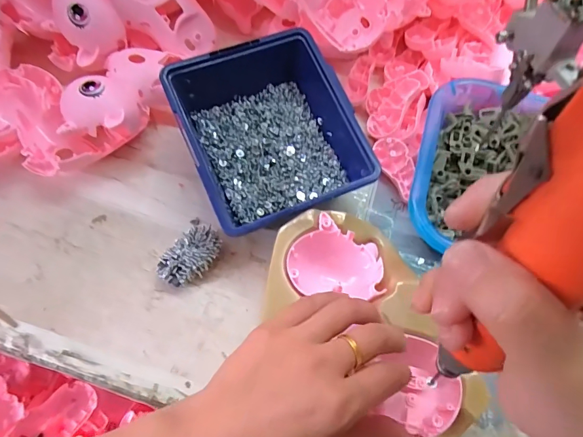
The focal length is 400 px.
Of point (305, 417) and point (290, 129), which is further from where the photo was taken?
point (290, 129)

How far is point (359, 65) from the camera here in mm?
433

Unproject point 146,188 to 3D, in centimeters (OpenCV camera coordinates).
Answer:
(-13.8, -2.8, 37.6)

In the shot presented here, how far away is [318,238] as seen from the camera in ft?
1.030

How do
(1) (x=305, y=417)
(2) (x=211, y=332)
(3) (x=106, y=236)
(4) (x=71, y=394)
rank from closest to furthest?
(1) (x=305, y=417) < (2) (x=211, y=332) < (3) (x=106, y=236) < (4) (x=71, y=394)

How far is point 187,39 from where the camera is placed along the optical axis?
0.405 metres

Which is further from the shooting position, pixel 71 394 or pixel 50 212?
pixel 71 394

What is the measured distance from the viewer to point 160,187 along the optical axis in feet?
1.236

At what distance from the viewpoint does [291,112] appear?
1.275ft

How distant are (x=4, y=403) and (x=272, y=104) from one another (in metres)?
0.576

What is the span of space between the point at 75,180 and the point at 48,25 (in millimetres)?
151

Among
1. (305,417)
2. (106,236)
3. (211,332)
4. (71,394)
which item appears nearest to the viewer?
(305,417)

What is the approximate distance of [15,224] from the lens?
35.8 centimetres

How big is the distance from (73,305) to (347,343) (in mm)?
239

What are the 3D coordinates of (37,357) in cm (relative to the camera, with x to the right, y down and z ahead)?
(-19.9, 10.9, 31.1)

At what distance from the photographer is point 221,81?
0.368 m

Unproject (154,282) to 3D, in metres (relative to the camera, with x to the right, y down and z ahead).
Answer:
(-0.117, 0.055, 0.340)

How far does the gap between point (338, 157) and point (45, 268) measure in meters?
0.277

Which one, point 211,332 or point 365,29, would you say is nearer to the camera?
point 211,332

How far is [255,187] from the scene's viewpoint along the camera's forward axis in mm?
367

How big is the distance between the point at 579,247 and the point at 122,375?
1.022 ft

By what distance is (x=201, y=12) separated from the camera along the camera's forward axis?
1.310 ft
